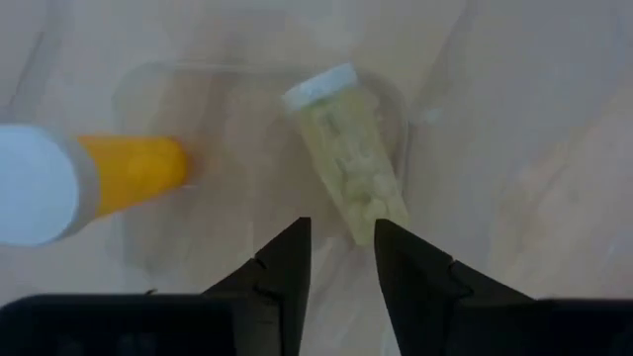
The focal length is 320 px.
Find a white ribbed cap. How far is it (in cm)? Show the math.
Position in the image: (49, 181)
Endpoints: (49, 133), (49, 240)
Size in pixels = 240 - 133 = 107 px
Physical size ≈ 2.3 cm
Depth = focal length × physical size / size in pixels = 320 × 2.3 / 107 = 6.9 cm
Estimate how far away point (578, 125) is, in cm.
13.5
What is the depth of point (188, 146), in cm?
13.0
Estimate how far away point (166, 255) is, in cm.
13.7
